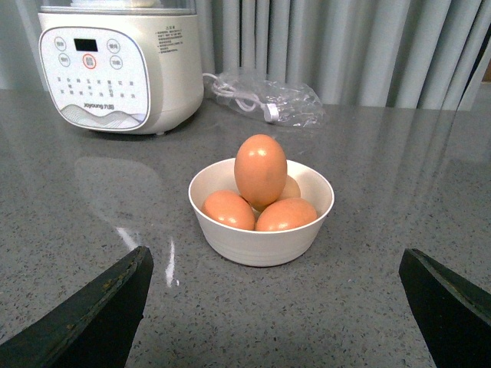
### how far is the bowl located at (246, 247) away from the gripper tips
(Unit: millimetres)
120 mm

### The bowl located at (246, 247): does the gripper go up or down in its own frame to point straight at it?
down

